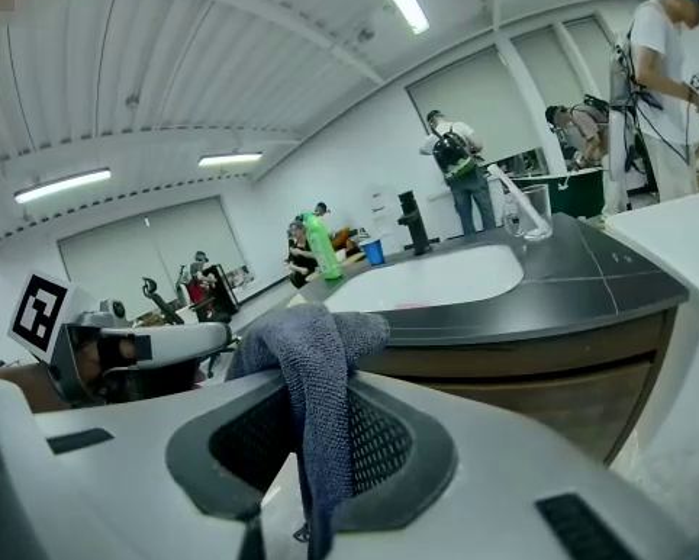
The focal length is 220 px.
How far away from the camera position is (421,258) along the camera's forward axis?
602 mm

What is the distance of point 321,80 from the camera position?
2395 millimetres

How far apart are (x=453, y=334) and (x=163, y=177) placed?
4.63 metres

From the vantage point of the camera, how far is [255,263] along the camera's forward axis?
16.680 ft

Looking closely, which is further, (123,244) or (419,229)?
(123,244)

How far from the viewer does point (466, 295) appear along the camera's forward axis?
0.34m

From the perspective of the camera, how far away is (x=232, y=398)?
2.58 inches

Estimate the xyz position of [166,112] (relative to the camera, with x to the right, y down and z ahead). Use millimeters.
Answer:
(-2012, -1896, 1548)

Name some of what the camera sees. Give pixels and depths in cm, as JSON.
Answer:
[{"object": "cloth", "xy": [316, 354], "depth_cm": 8.7}]

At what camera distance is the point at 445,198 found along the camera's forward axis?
2962mm

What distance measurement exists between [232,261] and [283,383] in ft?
16.88

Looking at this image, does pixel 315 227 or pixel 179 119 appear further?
pixel 179 119

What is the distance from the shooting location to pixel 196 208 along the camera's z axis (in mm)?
3862

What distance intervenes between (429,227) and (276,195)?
3471 millimetres

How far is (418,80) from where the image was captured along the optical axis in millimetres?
2647

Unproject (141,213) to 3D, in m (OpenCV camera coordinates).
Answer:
(-3.890, -1.208, 2.937)

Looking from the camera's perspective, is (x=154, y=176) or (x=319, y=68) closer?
(x=319, y=68)

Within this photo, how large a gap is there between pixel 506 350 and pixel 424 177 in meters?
3.64
